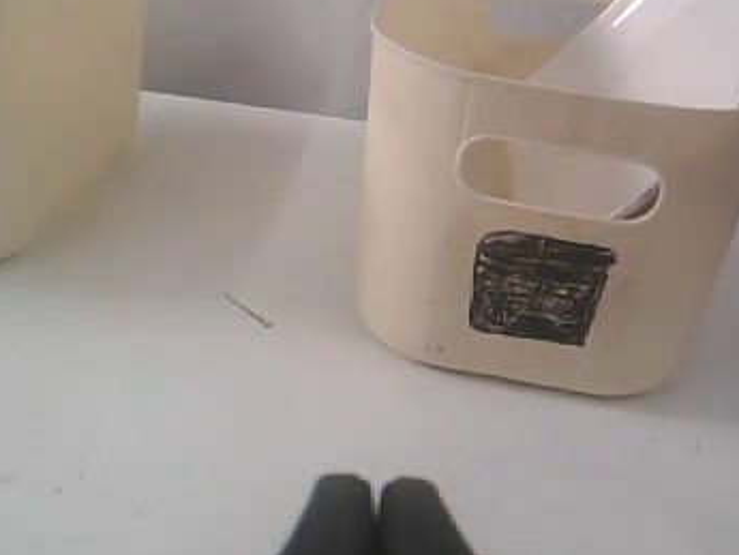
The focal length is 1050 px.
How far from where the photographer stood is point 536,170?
0.439 metres

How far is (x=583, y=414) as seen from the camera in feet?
1.507

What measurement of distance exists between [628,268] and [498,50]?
0.842 ft

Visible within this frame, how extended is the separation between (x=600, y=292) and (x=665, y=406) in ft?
0.246

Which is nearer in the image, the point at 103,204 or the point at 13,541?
the point at 13,541

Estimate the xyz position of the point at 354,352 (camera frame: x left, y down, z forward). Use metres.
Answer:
(0.007, 0.034, 0.484)

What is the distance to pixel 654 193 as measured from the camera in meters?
0.405

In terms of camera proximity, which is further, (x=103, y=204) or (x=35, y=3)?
(x=103, y=204)

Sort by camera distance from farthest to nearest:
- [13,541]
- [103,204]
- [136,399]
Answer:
[103,204]
[136,399]
[13,541]

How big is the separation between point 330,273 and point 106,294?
0.113 metres

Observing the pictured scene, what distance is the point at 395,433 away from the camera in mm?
432

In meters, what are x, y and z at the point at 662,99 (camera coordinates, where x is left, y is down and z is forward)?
(-0.147, -0.089, 0.528)

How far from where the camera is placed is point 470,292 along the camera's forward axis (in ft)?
1.458

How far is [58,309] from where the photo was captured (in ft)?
1.598

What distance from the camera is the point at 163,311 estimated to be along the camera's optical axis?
1.625 ft

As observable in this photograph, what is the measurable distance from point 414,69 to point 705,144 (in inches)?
4.28

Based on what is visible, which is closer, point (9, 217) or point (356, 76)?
point (9, 217)

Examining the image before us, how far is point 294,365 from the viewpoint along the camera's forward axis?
0.468 metres

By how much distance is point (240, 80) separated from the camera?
0.791 metres

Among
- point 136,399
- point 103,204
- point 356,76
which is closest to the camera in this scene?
point 136,399

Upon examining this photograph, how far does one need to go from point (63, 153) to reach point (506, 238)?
25.0cm

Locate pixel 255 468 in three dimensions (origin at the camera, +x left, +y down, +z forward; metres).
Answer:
(0.043, 0.073, 0.405)

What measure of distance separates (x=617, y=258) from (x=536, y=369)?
2.77 inches
